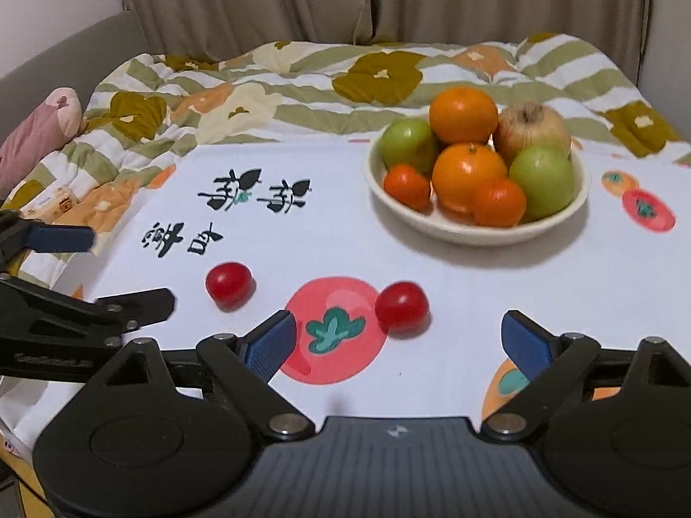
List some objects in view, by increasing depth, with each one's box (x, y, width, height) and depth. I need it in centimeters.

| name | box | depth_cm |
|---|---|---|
| red cherry tomato | [375, 281, 54, 51] | 22.0 |
| red cherry tomato | [281, 277, 105, 108] | 23.3 |
| orange fruit | [472, 179, 55, 49] | 24.0 |
| red cherry tomato | [205, 262, 50, 47] | 24.2 |
| green apple | [509, 145, 66, 75] | 24.9 |
| white bowl | [364, 139, 226, 108] | 25.1 |
| orange fruit | [431, 143, 77, 71] | 27.3 |
| orange fruit | [383, 164, 48, 48] | 28.4 |
| orange fruit | [429, 87, 70, 57] | 28.6 |
| brown onion | [493, 103, 78, 63] | 29.2 |
| red cherry tomato | [622, 189, 54, 44] | 29.8 |
| green apple | [379, 118, 60, 60] | 30.9 |

